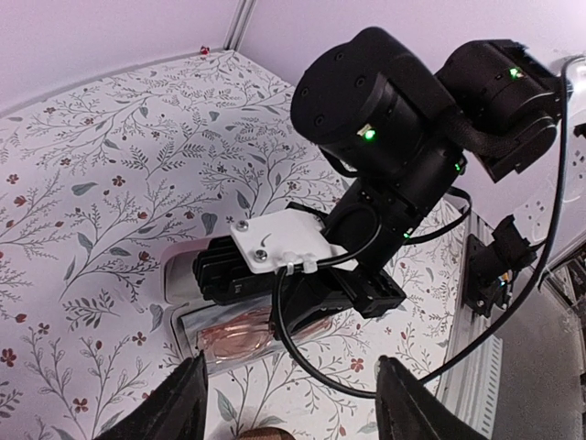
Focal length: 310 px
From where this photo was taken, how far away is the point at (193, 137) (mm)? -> 441
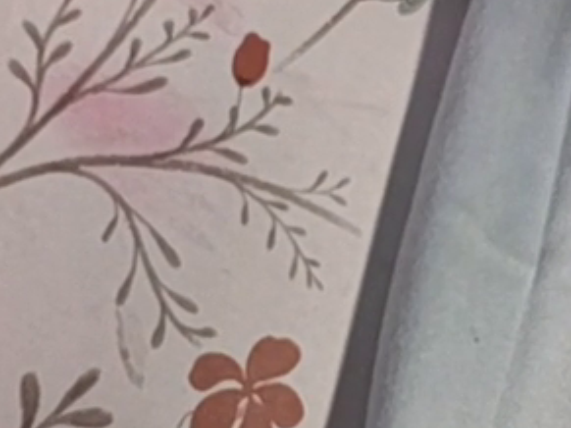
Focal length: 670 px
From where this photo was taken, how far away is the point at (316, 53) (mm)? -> 100
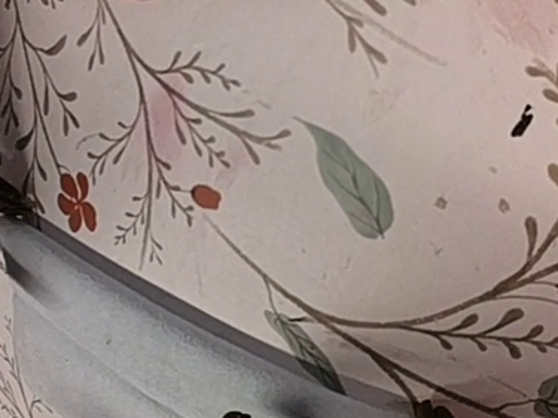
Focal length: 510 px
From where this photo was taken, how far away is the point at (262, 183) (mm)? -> 106
